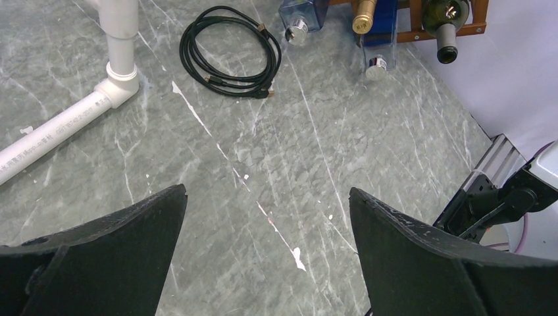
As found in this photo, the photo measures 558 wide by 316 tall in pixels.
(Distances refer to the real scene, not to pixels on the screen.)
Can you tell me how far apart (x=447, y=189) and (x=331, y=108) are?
0.289m

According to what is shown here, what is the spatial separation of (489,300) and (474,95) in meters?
0.834

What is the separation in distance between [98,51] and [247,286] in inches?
14.62

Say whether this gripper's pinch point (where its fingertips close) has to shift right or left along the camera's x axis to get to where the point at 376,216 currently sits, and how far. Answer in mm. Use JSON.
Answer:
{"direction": "right", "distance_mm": 43}

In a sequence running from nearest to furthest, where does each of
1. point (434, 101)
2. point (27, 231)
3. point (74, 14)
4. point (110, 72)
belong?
point (27, 231) → point (110, 72) → point (74, 14) → point (434, 101)

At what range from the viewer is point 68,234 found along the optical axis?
0.273ft

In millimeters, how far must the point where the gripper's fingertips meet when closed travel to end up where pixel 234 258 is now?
238

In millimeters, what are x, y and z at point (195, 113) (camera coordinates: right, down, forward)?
(-120, -66, 408)

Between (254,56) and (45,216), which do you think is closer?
(45,216)

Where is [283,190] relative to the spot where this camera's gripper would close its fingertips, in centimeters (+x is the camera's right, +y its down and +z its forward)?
(1.4, 2.8, 26.9)

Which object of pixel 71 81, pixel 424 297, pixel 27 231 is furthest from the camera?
pixel 71 81

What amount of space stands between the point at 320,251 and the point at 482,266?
0.371 meters

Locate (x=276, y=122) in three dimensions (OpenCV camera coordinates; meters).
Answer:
(-0.004, -0.059, 0.458)

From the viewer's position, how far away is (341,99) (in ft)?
1.762

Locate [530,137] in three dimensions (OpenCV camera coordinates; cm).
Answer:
(61.9, -5.4, 68.8)

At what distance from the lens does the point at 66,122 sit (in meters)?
0.314

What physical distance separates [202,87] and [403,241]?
399mm

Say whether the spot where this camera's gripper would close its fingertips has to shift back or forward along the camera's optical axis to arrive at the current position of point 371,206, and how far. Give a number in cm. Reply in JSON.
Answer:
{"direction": "back", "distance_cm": 3.5}

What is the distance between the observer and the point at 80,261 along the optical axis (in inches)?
2.79

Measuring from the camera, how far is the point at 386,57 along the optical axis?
19.45 inches

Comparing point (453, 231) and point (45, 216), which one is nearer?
point (45, 216)

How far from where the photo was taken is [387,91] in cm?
60.1

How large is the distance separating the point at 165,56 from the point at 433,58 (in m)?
0.637

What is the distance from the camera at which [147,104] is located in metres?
0.386

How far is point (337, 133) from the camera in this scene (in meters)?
0.500

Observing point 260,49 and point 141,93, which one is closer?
point 141,93

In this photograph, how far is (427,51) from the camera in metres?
0.713
